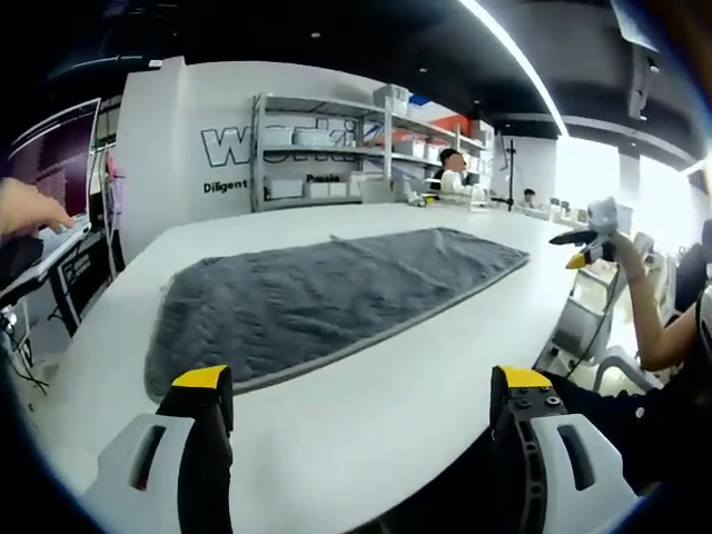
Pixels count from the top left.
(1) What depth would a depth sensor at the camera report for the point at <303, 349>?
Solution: 0.6 ft
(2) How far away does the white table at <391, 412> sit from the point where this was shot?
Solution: 0.5 ft
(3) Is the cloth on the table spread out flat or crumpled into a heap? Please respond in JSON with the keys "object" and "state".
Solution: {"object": "cloth", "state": "spread out flat"}
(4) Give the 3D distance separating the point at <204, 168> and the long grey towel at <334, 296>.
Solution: 8.8 ft
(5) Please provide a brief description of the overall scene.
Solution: The photo shows an indoor workspace in which a cloth lies on a large table, with the two jaws of a gripper visible in the foreground. Metal shelving holding containers stands against a wall with lettering on it, and people can be seen around the room.
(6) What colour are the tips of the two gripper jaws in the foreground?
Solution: The tips of the gripper jaws are yellow.
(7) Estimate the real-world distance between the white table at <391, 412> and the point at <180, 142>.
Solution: 9.6 ft
